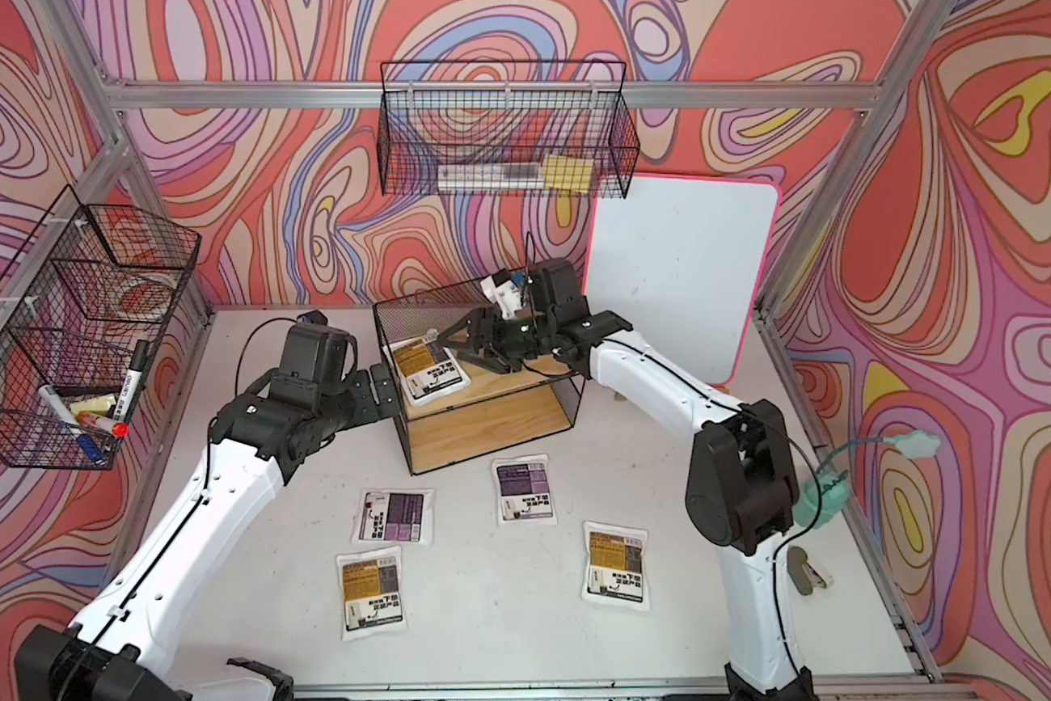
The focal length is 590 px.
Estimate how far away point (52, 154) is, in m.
0.817
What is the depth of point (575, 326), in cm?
73.1
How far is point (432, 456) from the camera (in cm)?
99.7
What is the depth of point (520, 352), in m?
0.826
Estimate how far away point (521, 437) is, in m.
1.021
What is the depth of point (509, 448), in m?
1.017
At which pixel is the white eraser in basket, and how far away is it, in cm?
(504, 175), 84.4 cm
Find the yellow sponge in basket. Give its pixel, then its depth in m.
(580, 172), 0.926 m
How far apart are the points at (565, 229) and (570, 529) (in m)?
0.558
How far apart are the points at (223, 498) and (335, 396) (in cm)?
19.9
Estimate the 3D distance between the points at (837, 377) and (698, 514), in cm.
63.6
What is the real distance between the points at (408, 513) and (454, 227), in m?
0.542
